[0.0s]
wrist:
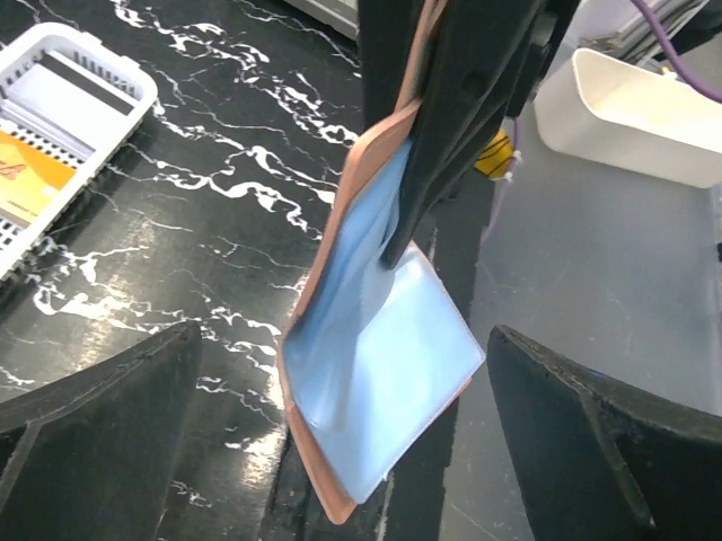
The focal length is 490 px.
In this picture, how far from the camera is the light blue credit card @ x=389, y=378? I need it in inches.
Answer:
8 in
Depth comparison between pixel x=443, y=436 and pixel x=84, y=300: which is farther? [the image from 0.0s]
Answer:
Pixel x=443, y=436
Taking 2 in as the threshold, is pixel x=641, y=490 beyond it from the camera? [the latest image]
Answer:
Yes
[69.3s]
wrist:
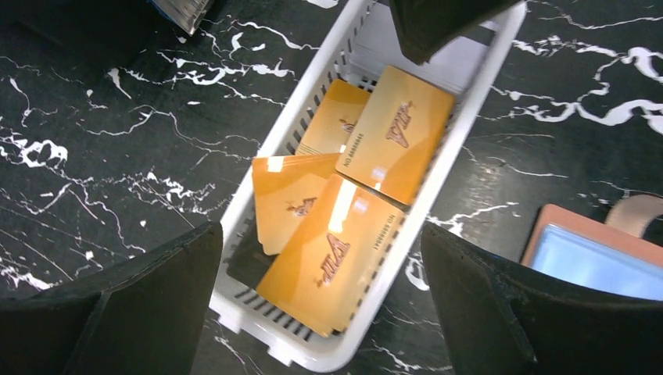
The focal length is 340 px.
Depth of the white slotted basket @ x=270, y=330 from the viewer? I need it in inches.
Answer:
8 in
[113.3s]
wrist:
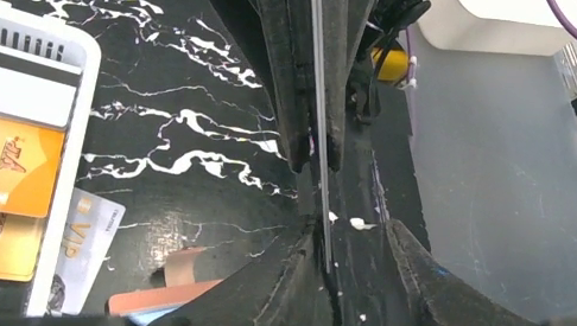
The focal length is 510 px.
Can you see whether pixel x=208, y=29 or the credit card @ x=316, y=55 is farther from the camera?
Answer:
Pixel x=208, y=29
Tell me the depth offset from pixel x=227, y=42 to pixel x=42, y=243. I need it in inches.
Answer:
-7 in
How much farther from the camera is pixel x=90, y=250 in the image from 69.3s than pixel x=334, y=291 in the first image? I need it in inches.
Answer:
4 in
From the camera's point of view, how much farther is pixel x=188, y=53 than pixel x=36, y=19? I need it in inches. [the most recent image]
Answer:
4 in
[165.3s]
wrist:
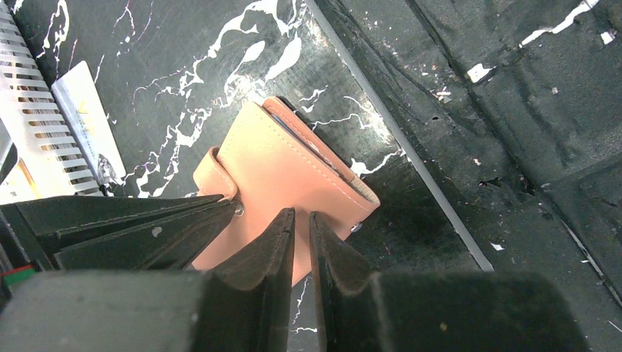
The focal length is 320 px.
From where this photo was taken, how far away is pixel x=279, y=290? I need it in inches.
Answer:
3 in
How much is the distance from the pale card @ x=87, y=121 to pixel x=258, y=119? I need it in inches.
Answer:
7 in
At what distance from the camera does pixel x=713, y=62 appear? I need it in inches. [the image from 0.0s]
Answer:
107 in
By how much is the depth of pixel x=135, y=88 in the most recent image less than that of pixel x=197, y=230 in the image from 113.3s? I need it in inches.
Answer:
9 in
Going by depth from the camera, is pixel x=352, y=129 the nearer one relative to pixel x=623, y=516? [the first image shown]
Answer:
No
